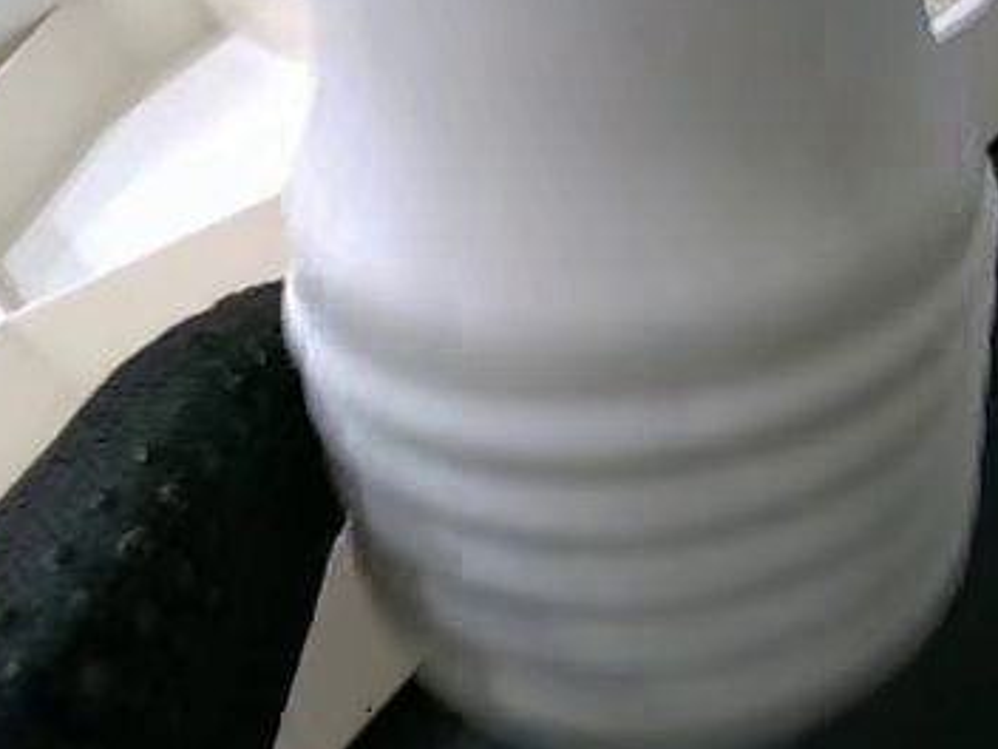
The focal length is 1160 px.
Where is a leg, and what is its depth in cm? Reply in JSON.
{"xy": [645, 438], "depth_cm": 6.6}
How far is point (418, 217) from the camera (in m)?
0.068
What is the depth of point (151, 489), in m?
0.066
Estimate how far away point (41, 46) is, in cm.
34.3
